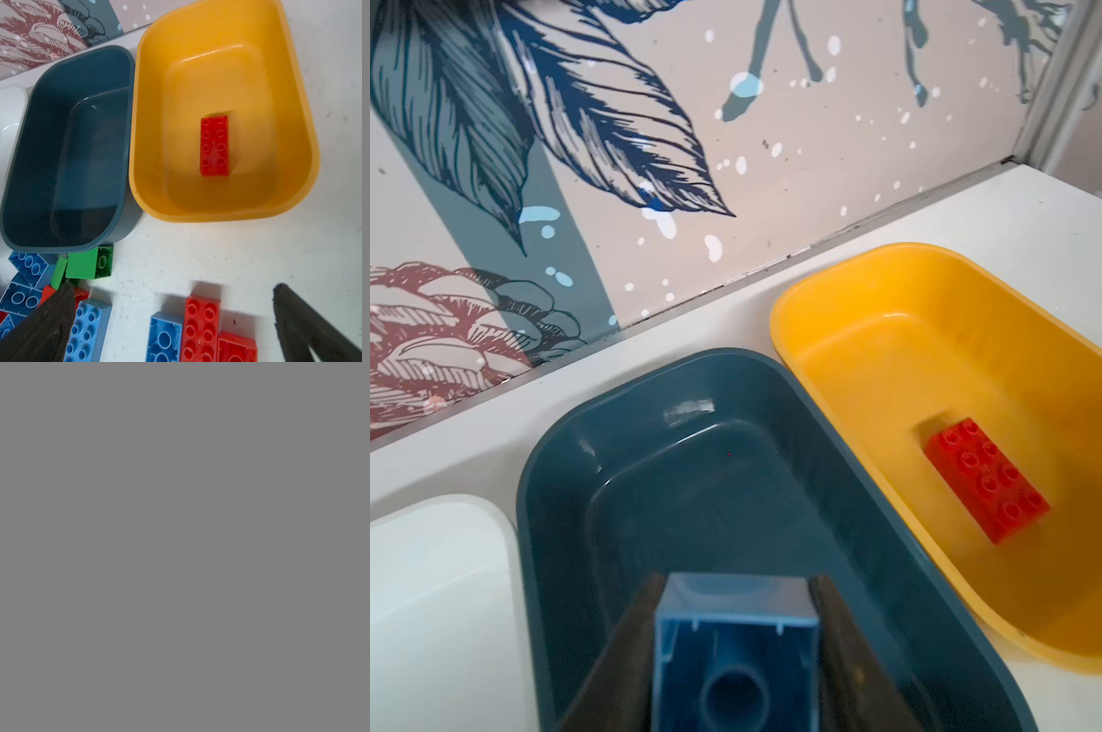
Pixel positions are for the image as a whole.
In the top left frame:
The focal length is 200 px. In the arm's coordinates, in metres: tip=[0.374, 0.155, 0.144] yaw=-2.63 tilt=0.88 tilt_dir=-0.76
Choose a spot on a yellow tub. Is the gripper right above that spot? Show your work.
Yellow tub: pixel (305, 131)
Spot straight below the gripper: (214, 275)
Offset right in the image: about 0.091 m
Offset up in the image: about 0.105 m
Image right, in the arm's axes = (cos(yaw), sin(yaw)) = (cos(-2.63), sin(-2.63)) = (-0.872, -0.490)
Image up, in the arm's axes = (-sin(yaw), cos(yaw)) = (0.490, -0.872)
Move = offset right * image right + offset up * image up = 0.091 * (-0.872, -0.490) + 0.105 * (0.490, -0.872) = (-0.028, -0.136) m
New position = tip + move = (0.374, 0.155) + (-0.028, -0.136) = (0.346, 0.019) m
Length of the move = sqrt((-0.028)^2 + (-0.136)^2) = 0.139 m
Lined up (within 0.02 m)? 0.139 >= 0.02, so no
